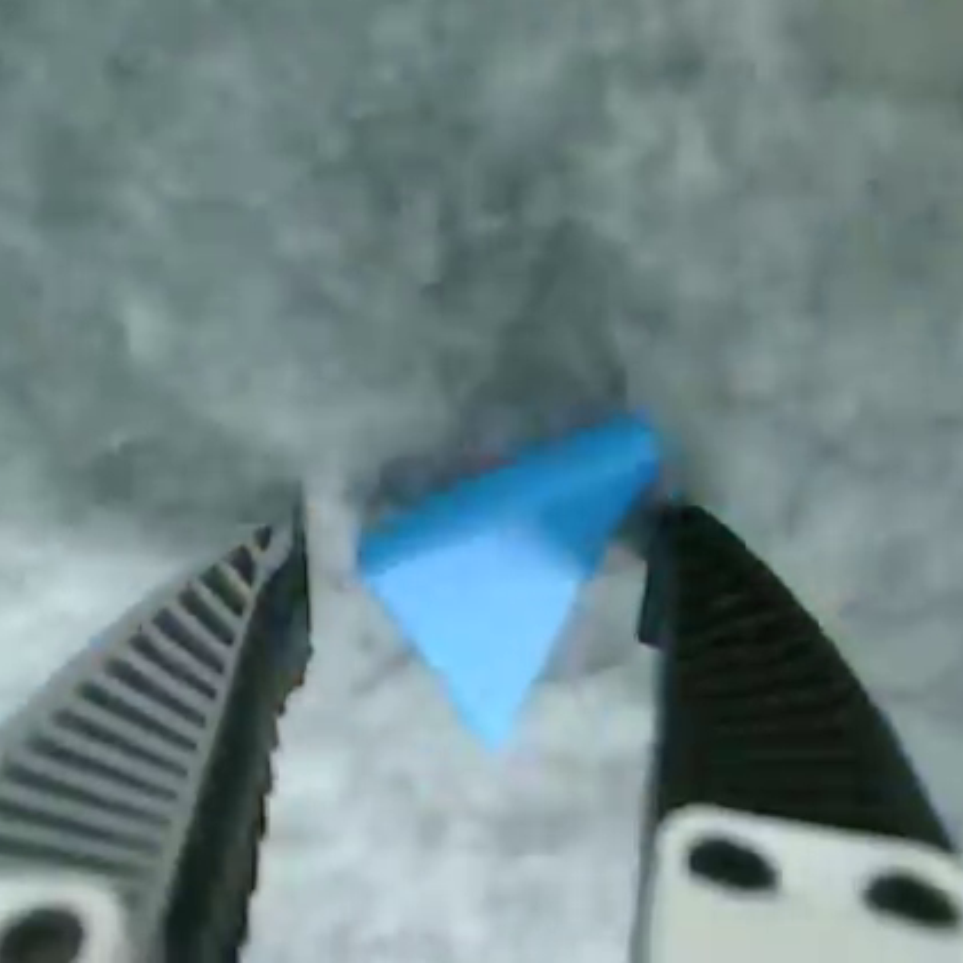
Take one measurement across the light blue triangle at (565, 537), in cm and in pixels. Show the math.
Actual size ≈ 3.5 cm
Opposite edges: (416, 648), (657, 470)
Apparent size = √((657 − 416)² + (648 − 470)²) = 300 px
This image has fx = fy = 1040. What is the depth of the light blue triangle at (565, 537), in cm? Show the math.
Distance = focal length × actual size / apparent size = 1040 × 3.5 / 300 = 12.1 cm
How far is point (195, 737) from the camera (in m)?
0.09
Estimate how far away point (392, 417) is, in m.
0.12
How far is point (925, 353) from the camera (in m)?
0.12
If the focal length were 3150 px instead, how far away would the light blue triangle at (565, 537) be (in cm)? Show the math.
Distance = focal length × actual size / apparent size = 3150 × 3.5 / 300 = 36.8 cm
